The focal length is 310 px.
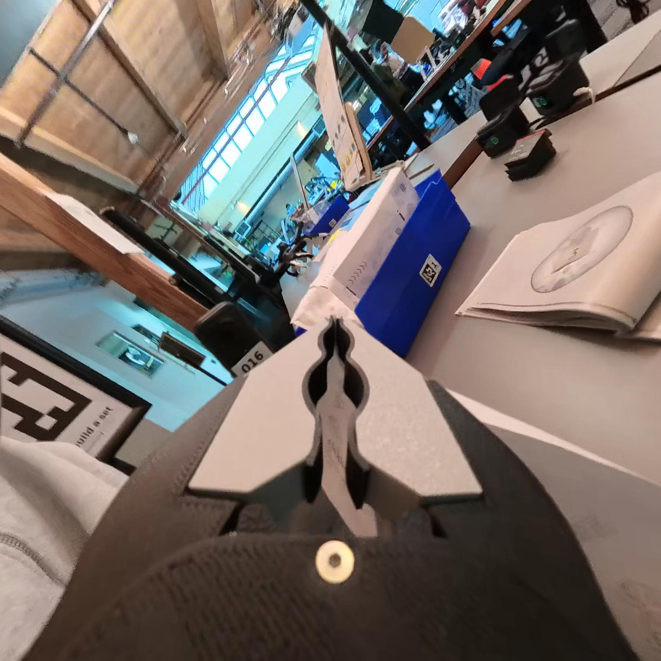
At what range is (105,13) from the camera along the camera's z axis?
2671mm

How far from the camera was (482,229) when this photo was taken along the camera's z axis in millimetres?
475

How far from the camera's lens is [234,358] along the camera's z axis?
0.284m

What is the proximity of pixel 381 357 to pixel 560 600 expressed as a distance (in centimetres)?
6.9

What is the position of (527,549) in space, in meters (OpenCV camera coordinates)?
(0.035, 0.039, 0.052)

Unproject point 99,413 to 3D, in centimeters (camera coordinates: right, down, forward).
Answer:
(-42.0, 15.4, 57.3)

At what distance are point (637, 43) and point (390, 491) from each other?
28.65 inches

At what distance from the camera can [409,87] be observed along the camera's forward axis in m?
3.505

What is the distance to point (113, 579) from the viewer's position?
0.050m

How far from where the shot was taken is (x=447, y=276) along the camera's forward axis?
0.469 meters

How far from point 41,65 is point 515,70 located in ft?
13.259

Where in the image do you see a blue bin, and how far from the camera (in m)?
(408, 280), 0.427 m

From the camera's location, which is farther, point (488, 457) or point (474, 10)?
point (474, 10)

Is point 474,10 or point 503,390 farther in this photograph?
point 474,10

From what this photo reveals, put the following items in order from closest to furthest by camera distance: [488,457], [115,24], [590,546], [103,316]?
[488,457]
[590,546]
[115,24]
[103,316]

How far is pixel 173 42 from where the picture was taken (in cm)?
427.4

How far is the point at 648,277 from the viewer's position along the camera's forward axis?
0.666 ft

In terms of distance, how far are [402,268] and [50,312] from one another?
5218 mm

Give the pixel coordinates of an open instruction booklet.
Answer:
(592,273)
